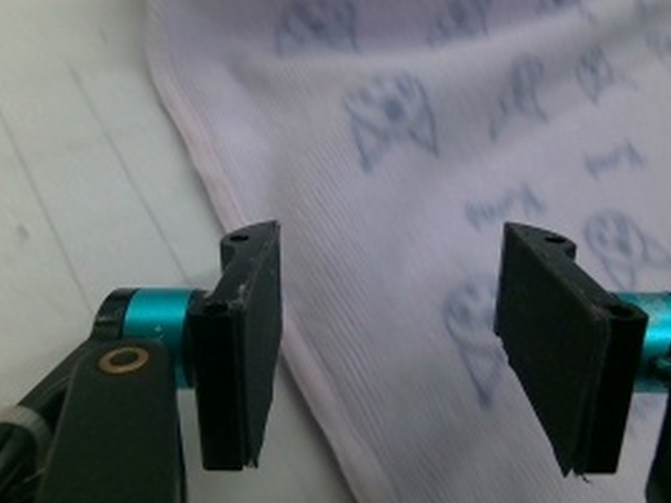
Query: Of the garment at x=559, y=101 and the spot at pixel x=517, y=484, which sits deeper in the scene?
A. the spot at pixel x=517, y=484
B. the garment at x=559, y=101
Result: B
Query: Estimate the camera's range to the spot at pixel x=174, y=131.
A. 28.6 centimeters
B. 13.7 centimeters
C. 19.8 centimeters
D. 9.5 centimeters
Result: B
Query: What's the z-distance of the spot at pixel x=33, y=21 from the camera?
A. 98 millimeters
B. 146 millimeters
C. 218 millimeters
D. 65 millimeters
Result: B
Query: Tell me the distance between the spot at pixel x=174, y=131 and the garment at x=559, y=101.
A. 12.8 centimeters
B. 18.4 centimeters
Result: A
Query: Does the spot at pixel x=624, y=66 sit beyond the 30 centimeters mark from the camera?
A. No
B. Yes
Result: A
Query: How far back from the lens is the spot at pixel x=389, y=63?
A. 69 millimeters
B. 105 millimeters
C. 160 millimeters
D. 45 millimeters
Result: C
